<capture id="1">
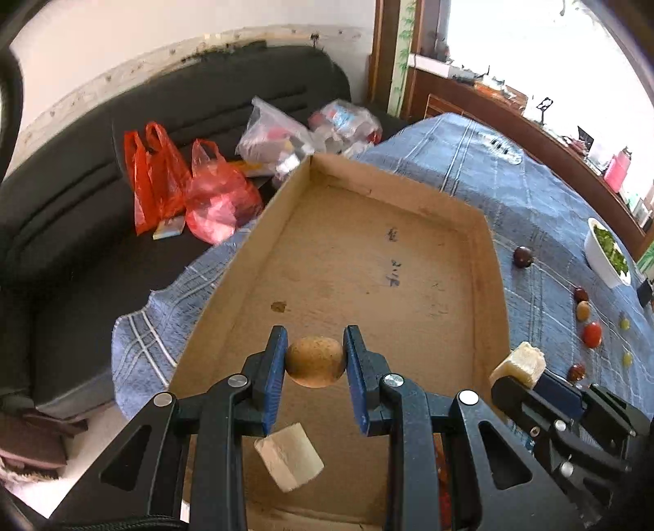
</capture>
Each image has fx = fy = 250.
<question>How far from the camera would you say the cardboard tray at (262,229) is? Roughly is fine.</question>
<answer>185 mm.</answer>
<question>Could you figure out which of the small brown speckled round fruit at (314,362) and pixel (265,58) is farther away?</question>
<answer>Pixel (265,58).</answer>
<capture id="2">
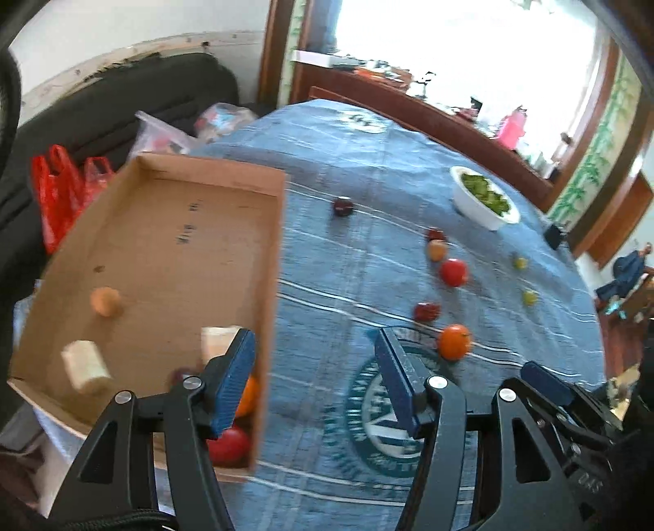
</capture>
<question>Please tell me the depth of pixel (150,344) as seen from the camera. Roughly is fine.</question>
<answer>158 mm.</answer>
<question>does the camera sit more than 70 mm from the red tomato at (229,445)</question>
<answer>Yes.</answer>
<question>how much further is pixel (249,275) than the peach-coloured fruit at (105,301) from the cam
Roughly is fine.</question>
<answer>77 mm.</answer>
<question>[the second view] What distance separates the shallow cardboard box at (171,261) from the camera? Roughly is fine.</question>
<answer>207 mm.</answer>
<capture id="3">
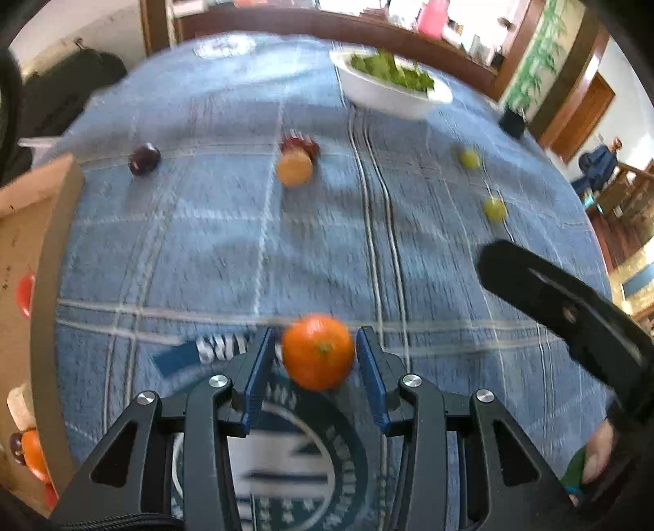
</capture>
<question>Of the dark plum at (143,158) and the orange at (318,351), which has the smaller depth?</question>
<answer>The orange.</answer>
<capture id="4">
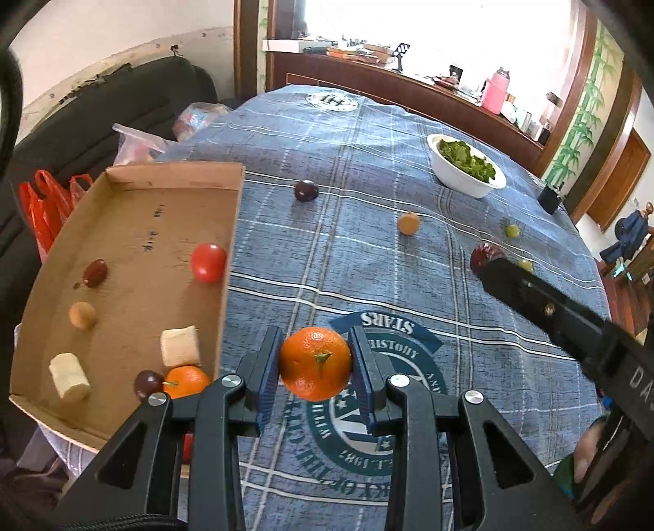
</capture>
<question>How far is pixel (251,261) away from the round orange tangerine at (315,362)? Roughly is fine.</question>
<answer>156 mm.</answer>
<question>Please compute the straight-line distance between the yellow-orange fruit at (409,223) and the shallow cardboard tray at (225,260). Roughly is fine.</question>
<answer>196 mm.</answer>
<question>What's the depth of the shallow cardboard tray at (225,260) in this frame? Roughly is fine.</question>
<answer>204 mm.</answer>
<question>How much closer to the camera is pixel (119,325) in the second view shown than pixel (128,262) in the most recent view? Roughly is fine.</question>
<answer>45 mm.</answer>
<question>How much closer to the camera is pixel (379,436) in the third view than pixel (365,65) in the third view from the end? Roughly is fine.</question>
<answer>713 mm.</answer>
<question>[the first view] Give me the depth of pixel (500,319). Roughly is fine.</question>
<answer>160 mm.</answer>
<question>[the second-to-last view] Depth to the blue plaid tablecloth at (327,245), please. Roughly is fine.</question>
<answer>155 mm.</answer>
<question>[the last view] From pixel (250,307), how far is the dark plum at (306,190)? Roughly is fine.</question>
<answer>149 mm.</answer>
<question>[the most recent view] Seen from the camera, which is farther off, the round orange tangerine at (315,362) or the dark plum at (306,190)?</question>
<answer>The dark plum.</answer>
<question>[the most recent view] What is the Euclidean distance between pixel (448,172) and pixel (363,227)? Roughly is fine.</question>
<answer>181 mm.</answer>
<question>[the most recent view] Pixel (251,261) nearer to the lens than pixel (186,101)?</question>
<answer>Yes.</answer>
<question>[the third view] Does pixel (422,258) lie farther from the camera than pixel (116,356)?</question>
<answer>Yes.</answer>
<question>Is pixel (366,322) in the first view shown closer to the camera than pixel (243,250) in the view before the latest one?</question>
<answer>No.</answer>
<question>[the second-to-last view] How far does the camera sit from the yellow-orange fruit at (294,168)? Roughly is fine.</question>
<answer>162 mm.</answer>
